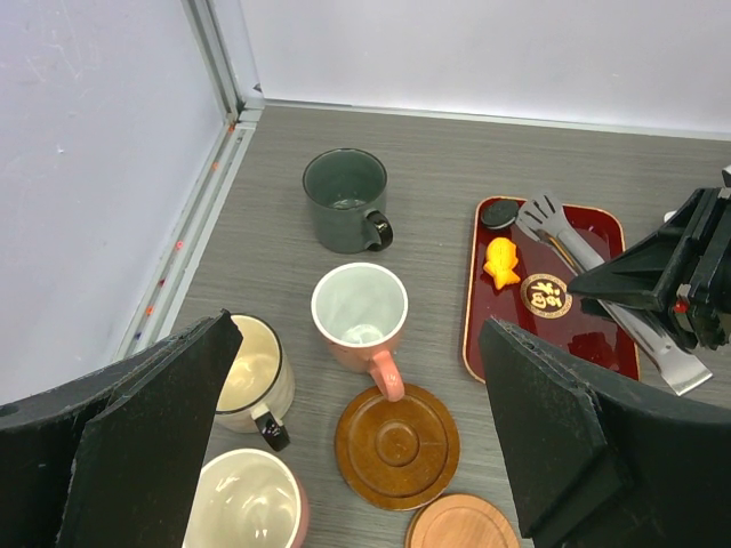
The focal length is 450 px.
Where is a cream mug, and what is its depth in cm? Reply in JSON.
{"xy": [244, 410], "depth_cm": 34.9}
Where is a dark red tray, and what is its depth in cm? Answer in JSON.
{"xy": [595, 339], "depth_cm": 45.9}
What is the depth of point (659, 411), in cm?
7.0
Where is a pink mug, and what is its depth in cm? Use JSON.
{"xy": [359, 299], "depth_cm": 43.2}
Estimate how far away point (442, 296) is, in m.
0.494
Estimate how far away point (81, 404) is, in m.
0.076
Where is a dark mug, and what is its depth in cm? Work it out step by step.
Position in the image: (344, 182)
Opposite edges: (341, 148), (352, 253)
Size in pixels = sqrt((352 - 341)^2 + (253 - 148)^2) = 106 px
Real size ≈ 11.7 cm
Depth = focal length * real size / size in pixels = 450 * 11.7 / 106 = 49.7 cm
